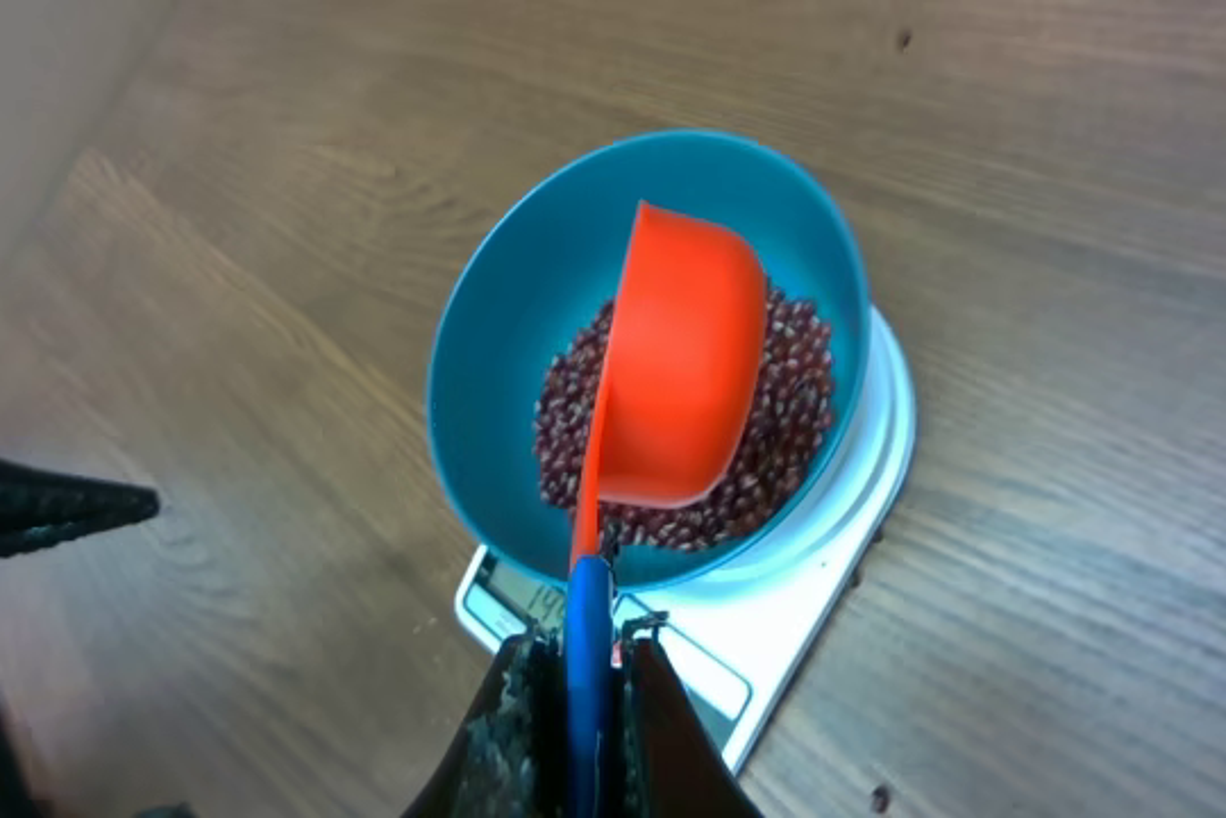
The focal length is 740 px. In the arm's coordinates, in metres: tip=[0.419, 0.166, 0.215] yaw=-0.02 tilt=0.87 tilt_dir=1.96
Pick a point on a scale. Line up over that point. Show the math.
Scale: pixel (752, 610)
Spot straight below the gripper: (853, 674)
Gap right in the picture ≈ -0.032 m
Gap up in the picture ≈ 0.023 m
Picture right, in the arm's axes = (cos(yaw), sin(yaw)) = (cos(-0.02), sin(-0.02)) = (1.000, -0.020)
Picture up, in the arm's axes = (-sin(yaw), cos(yaw)) = (0.020, 1.000)
Move = gap right × picture right + gap up × picture up = -0.032 × (1.000, -0.020) + 0.023 × (0.020, 1.000) = (-0.032, 0.024) m
Goal = tip + move = (0.419, 0.166) + (-0.032, 0.024) = (0.387, 0.190) m
Length of the move = √((-0.032)² + 0.024²) = 0.040 m
Lined up to begin with (within 0.02 m)? 0.040 ≥ 0.02, so no
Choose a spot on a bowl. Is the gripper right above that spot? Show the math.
Bowl: pixel (539, 276)
Spot straight below the gripper: (853, 674)
Gap right in the picture ≈ -0.103 m
Gap up in the picture ≈ 0.159 m
Picture right, in the arm's axes = (cos(yaw), sin(yaw)) = (cos(-0.02), sin(-0.02)) = (1.000, -0.020)
Picture up, in the arm's axes = (-sin(yaw), cos(yaw)) = (0.020, 1.000)
Move = gap right × picture right + gap up × picture up = -0.103 × (1.000, -0.020) + 0.159 × (0.020, 1.000) = (-0.100, 0.161) m
Goal = tip + move = (0.419, 0.166) + (-0.100, 0.161) = (0.319, 0.327) m
Length of the move = √((-0.100)² + 0.161²) = 0.190 m
Lined up (within 0.02 m)? 0.190 ≥ 0.02, so no
